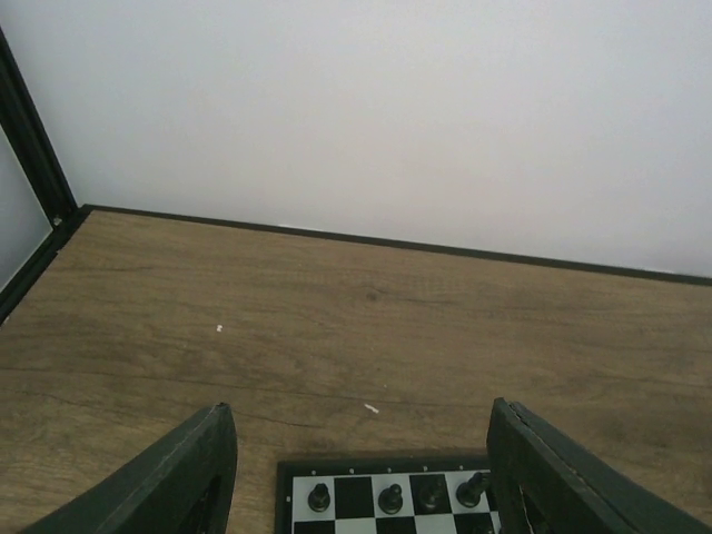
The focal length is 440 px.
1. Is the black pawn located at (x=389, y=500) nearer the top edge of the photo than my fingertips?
no
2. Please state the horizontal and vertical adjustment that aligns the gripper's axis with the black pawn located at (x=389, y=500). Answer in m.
right 0.022 meters / down 0.236 meters
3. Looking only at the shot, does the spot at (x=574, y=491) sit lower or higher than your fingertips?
lower
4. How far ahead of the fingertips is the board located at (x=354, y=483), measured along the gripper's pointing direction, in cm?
about 17.7 centimeters
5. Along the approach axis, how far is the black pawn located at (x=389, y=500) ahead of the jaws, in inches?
about 6.4 inches
